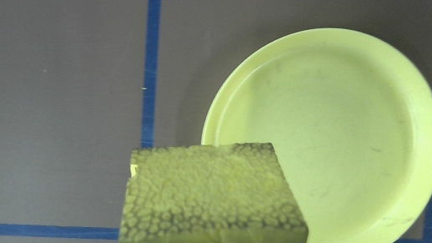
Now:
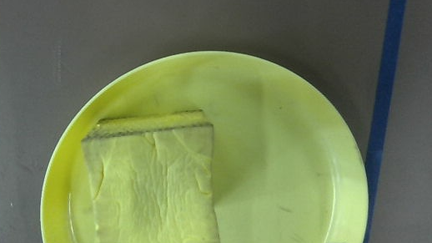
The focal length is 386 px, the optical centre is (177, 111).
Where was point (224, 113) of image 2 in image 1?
[329, 77]
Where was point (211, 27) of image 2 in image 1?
[317, 14]
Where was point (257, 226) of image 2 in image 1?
[354, 164]
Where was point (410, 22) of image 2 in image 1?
out of view
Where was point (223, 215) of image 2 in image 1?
[327, 155]
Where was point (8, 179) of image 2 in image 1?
[169, 131]
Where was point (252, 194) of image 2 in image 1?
[350, 139]
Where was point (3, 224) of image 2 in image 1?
hidden
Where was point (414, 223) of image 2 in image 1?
out of view
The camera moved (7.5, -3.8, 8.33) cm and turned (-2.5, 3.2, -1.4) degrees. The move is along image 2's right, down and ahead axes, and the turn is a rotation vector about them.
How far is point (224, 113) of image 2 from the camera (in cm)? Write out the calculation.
In image 1: (329, 77)
Lens distortion: small
Without the rotation = (329, 77) rotated by (2.5, -3.2, 1.4) degrees = (306, 64)
Parallax in x = 306 - 224 = 82 px
Pixels from centre = 306 - 177 = 129 px
Depth = (focal length · move right - pixels from centre · move ahead) / parallax = (386 · 7.5 - 129 · 8.33) / 82 = (2895 - 1074.57) / 82 = 1820.43 / 82 = 22.2 cm
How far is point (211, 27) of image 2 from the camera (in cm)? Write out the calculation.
In image 1: (317, 14)
Lens distortion: small
Without the rotation = (317, 14) rotated by (2.5, -3.2, 1.4) degrees = (297, 1)
Parallax in x = 297 - 211 = 86 px
Pixels from centre = 297 - 177 = 120 px
Depth = (focal length · move right - pixels from centre · move ahead) / parallax = (386 · 7.5 - 120 · 8.33) / 86 = (2895 - 999.6) / 86 = 1895.4 / 86 = 22.0 cm
